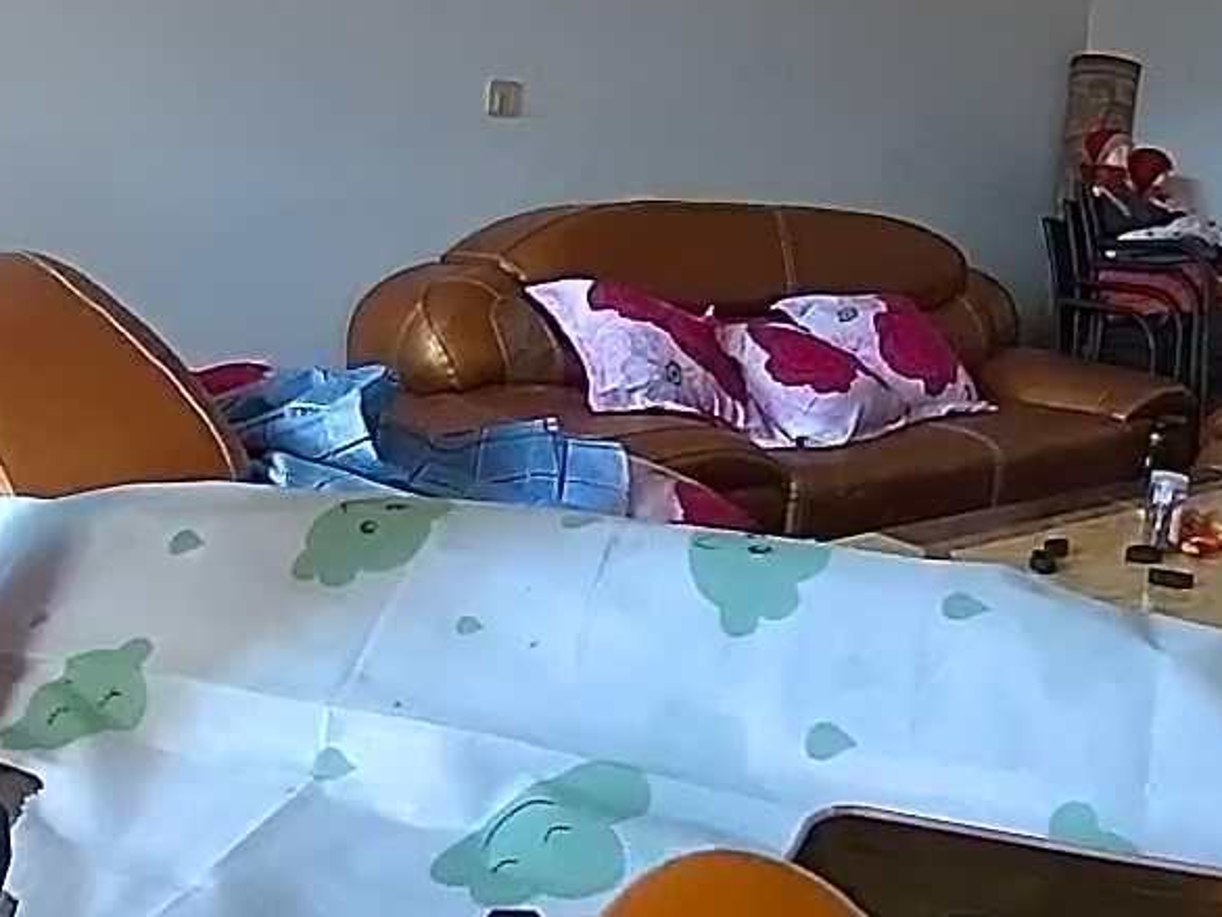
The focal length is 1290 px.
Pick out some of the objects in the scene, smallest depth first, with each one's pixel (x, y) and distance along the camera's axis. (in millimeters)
- pink floral pillow: [654, 494]; 1680 mm
- pink floral pillow: [638, 351]; 2492 mm
- brown leather sofa: [464, 343]; 2547 mm
- pink floral pillow: [805, 389]; 2735 mm
- pink floral pillow: [895, 339]; 3135 mm

